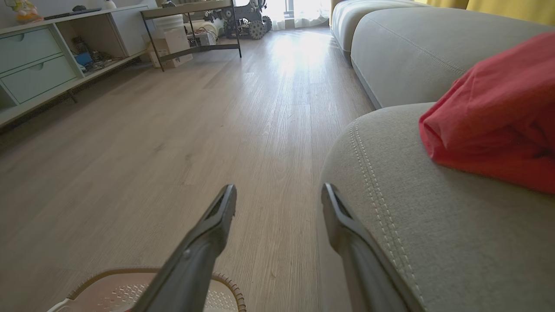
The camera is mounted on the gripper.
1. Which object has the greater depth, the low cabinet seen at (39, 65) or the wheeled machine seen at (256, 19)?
The wheeled machine
